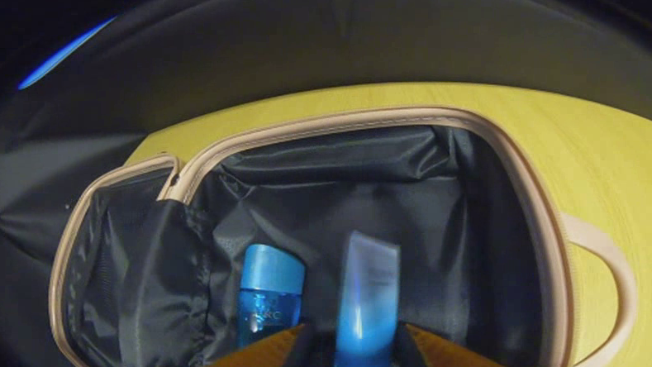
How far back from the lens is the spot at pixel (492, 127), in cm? 14.3 cm
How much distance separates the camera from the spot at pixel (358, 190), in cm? 19.2 cm
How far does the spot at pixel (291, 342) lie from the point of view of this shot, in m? 0.101 m
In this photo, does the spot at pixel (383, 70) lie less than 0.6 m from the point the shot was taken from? yes
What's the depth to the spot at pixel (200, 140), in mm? 345 mm
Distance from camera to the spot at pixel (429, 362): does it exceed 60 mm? yes
